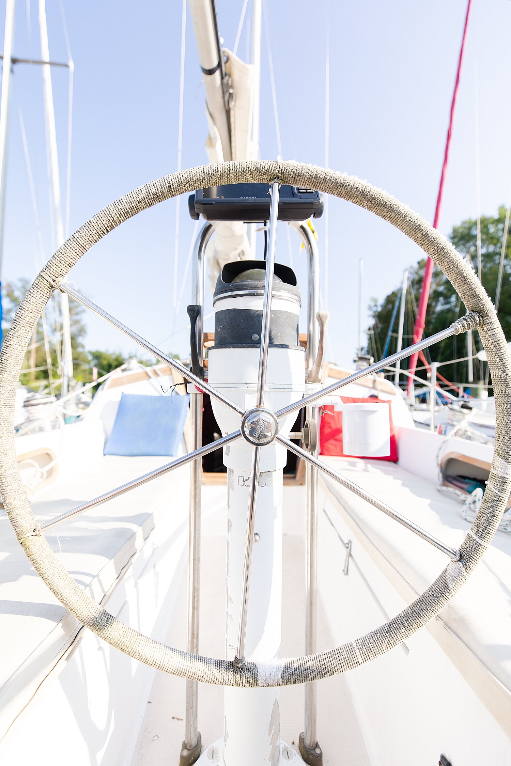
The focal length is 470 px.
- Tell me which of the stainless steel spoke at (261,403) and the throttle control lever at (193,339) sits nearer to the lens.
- That's the stainless steel spoke.
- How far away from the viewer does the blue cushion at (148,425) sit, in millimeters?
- Close to 2232 millimeters.
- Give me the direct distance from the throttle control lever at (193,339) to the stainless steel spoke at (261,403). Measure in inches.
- That's roughly 11 inches.
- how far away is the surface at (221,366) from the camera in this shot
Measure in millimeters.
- Looks like 856 millimeters.
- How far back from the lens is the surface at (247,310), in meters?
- The depth is 0.85 meters.
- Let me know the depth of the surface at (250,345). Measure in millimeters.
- 834 millimeters, roughly.
